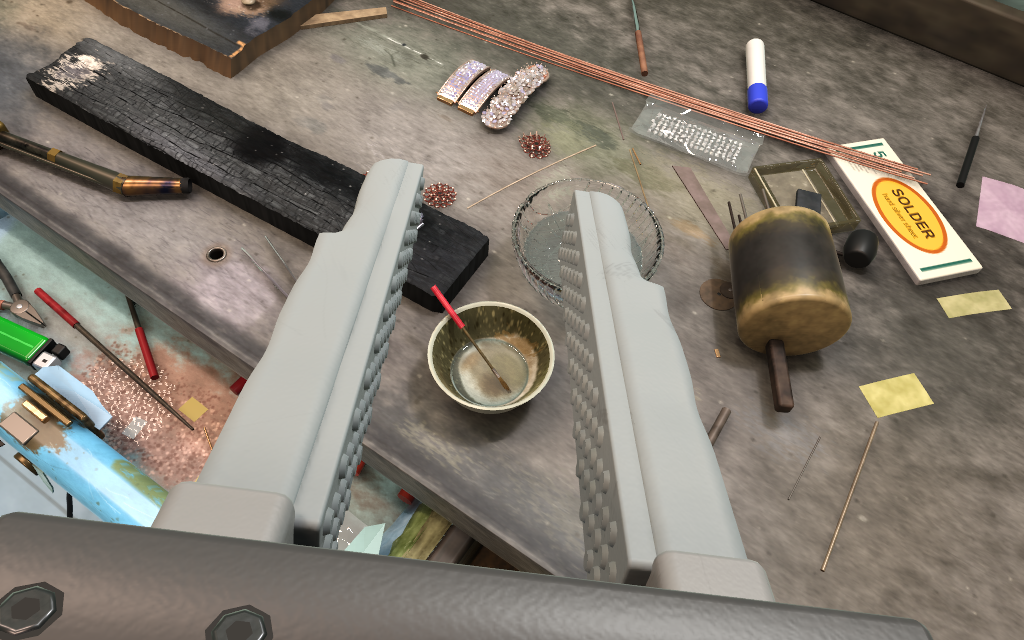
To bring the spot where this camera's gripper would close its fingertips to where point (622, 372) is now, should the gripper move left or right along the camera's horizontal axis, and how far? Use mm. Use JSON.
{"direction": "right", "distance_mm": 20}

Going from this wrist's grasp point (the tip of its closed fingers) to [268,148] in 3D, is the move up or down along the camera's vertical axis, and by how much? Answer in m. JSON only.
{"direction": "up", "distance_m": 0.090}

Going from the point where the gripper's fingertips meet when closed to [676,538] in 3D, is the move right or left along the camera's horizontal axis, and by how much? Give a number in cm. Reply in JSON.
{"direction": "right", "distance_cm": 2.3}

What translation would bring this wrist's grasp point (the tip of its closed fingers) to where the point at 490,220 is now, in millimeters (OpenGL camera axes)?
(-10, 42, -332)

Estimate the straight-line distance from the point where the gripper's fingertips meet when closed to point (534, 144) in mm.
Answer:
385

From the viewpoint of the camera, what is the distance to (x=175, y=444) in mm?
483

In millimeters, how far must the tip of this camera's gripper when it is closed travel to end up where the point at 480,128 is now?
399

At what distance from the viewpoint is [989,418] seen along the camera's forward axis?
0.439 metres

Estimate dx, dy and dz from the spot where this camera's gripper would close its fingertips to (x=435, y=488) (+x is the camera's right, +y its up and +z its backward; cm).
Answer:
(-3.6, -11.4, -22.5)

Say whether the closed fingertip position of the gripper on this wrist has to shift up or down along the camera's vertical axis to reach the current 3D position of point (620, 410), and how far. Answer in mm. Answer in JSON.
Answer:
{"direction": "down", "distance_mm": 37}

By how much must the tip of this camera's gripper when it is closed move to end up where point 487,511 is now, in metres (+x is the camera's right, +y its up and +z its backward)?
(-0.009, -0.125, -0.220)

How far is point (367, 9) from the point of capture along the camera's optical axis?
0.612 m

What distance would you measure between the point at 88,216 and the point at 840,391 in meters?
0.483

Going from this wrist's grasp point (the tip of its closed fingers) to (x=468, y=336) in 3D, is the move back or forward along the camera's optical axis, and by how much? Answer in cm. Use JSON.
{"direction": "forward", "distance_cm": 24.8}

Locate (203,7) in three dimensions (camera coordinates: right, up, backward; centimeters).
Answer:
(-24.1, 24.4, -57.8)

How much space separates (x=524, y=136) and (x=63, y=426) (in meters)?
0.353

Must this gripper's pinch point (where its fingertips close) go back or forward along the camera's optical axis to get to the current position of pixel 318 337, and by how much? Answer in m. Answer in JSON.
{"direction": "back", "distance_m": 0.064}

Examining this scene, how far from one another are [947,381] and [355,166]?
408 mm

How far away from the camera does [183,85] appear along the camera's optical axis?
52.5cm

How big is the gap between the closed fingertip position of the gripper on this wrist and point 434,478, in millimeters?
256
